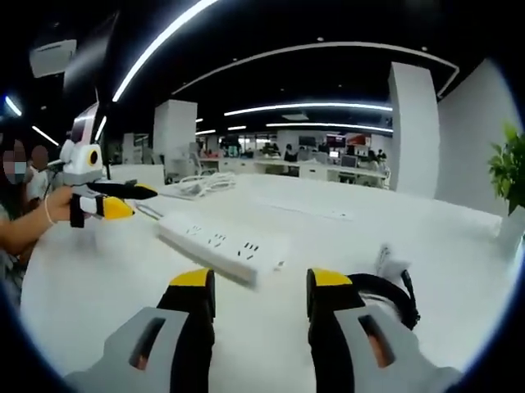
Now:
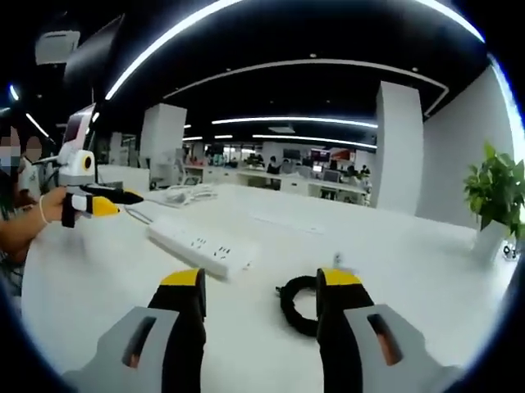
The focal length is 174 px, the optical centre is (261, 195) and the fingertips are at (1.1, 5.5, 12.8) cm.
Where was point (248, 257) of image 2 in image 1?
[278, 254]
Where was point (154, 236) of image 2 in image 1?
[164, 233]
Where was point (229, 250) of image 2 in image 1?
[257, 246]
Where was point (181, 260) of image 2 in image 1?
[193, 260]
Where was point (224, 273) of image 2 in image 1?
[251, 275]
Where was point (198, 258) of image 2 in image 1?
[214, 257]
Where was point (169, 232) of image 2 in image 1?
[181, 229]
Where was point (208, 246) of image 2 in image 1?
[228, 243]
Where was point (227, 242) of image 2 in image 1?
[252, 238]
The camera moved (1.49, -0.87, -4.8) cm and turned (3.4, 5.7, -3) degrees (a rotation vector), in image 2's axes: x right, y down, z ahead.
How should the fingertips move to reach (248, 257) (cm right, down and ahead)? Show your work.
In image 1: (278, 254)
Lens distortion: small
Without the rotation = (278, 254) rotated by (-3.4, -5.7, 3) degrees = (257, 266)
Parallax in x = 257 - 248 = 9 px, too small to triangulate
Estimated depth ≈ 25.8 cm
Right of the camera ≈ -2.1 cm
Down from the camera ≈ 9.7 cm
From the fingertips = (right, down, depth) - fingertips = (-2.1, 9.7, 25.8) - (1.1, 5.5, 12.8) = (-3.2, 4.2, 13.0) cm
Would closing now pinch that exact spot? no
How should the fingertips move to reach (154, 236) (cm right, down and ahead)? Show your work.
In image 1: (164, 233)
Lens distortion: too large to triangulate
Estimated depth ≈ 27.4 cm
Right of the camera ≈ -20.0 cm
Down from the camera ≈ 7.6 cm
From the fingertips = (right, down, depth) - fingertips = (-20.0, 7.6, 27.4) - (1.1, 5.5, 12.8) = (-21.1, 2.1, 14.6) cm
Would closing now pinch that exact spot? no
